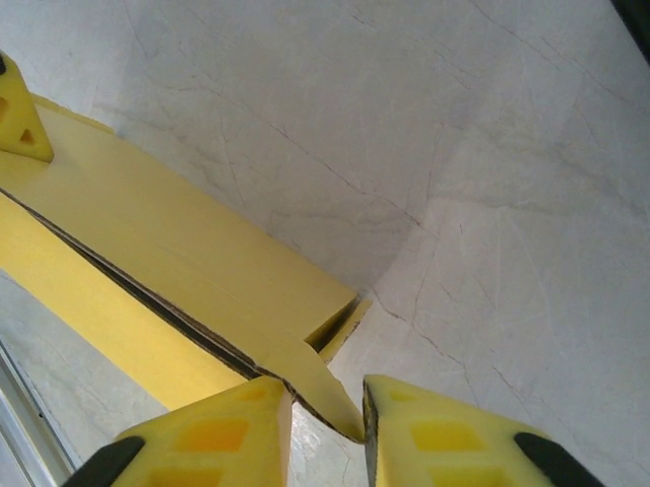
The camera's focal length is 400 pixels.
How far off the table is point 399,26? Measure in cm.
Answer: 0.0
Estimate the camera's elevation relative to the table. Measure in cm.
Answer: 23.3
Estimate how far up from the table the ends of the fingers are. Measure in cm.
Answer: 14.2
